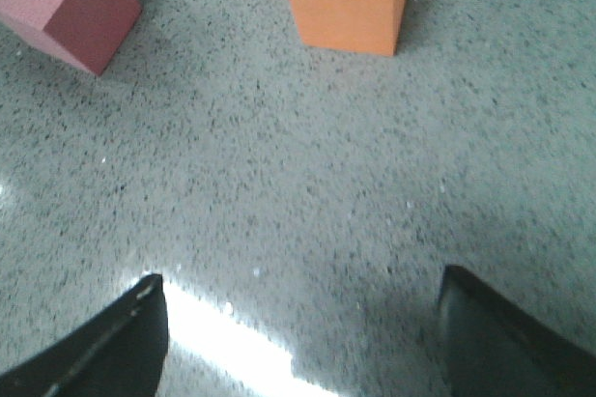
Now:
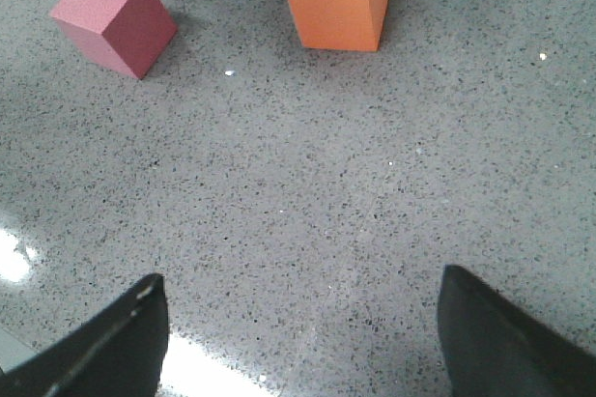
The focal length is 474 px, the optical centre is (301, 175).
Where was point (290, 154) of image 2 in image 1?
[286, 187]
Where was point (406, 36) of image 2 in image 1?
[430, 37]
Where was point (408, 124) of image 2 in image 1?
[429, 155]
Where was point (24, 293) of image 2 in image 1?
out of view
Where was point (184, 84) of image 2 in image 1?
[154, 85]
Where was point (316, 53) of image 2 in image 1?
[318, 53]
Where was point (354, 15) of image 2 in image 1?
[371, 18]
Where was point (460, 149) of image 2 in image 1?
[492, 193]
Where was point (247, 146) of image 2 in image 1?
[234, 173]
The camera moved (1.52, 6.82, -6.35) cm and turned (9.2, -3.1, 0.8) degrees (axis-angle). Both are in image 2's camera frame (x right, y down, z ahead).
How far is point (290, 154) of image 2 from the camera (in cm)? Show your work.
Match in image 1: (286, 187)
Lens distortion: small
Corrected for the turn = (286, 187) rotated by (-9.2, 3.1, -0.8) degrees = (312, 264)
Parallax in y = 264 - 154 = 110 px
Pixels from centre = 264 - 175 = 89 px
Depth = (focal length * move down - pixels from centre * move ahead) / parallax = (474 * 6.82 - 89 * (-6.35)) / 110 = (3232.68 - (-565.15)) / 110 = 3797.83 / 110 = 34.5 cm
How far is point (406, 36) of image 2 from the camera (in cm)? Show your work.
Match in image 1: (430, 37)
Lens distortion: small
Corrected for the turn = (430, 37) rotated by (-9.2, 3.1, -0.8) degrees = (452, 113)
Parallax in y = 113 - 36 = 77 px
Pixels from centre = 113 - 175 = -62 px
Depth = (focal length * move down - pixels from centre * move ahead) / parallax = (474 * 6.82 - (-62) * (-6.35)) / 77 = (3232.68 - 393.7) / 77 = 2838.98 / 77 = 36.9 cm
